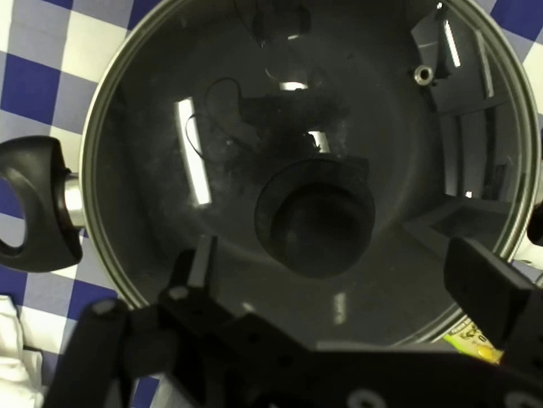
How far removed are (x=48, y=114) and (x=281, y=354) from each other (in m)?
0.30

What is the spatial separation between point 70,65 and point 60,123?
0.04 meters

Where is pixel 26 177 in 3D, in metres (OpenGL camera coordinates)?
(-0.131, 0.014, -0.217)

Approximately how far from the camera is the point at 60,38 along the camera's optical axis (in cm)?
29.4

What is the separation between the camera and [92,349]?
91mm

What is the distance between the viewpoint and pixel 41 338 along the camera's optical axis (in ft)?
1.24

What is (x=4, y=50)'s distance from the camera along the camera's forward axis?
0.29m

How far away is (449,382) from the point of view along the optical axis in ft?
0.29

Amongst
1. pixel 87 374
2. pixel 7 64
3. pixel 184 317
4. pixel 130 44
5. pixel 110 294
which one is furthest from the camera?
pixel 110 294

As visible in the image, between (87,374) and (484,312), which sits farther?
(484,312)

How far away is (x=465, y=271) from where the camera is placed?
15.1 centimetres

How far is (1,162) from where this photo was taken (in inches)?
8.43

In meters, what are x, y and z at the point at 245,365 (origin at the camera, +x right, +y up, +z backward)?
(-0.005, -0.033, -0.084)

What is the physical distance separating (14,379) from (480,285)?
382 millimetres

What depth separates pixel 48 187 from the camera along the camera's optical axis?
8.68 inches

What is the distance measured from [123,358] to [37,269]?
0.17 m

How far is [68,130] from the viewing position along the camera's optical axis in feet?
1.03

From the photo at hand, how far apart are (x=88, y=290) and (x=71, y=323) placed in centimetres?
4.0

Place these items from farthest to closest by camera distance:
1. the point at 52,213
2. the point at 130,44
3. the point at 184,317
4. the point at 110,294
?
the point at 110,294 → the point at 52,213 → the point at 130,44 → the point at 184,317

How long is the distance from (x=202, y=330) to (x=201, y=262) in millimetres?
38

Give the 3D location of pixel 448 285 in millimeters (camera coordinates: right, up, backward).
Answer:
(68, -31, -163)

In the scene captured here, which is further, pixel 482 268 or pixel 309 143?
pixel 309 143
